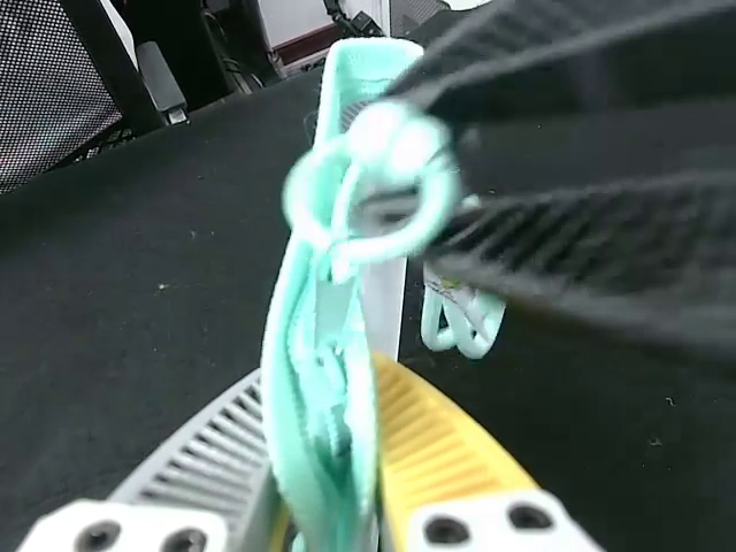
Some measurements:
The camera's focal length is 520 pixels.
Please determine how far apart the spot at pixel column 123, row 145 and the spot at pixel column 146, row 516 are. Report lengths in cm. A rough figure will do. Estimated: 45 centimeters.
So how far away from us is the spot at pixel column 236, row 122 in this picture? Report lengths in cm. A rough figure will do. The spot at pixel column 236, row 122 sits about 46 centimeters away.
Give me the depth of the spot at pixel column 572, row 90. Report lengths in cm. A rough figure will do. It's about 8 centimeters away.
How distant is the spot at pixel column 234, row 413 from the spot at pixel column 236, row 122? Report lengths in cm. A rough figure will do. roughly 39 centimeters
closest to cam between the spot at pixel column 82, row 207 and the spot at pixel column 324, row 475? the spot at pixel column 324, row 475
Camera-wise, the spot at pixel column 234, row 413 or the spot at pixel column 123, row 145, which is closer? The spot at pixel column 234, row 413 is closer to the camera.
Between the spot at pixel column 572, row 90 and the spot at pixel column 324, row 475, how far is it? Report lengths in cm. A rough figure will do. 8 centimeters or so.
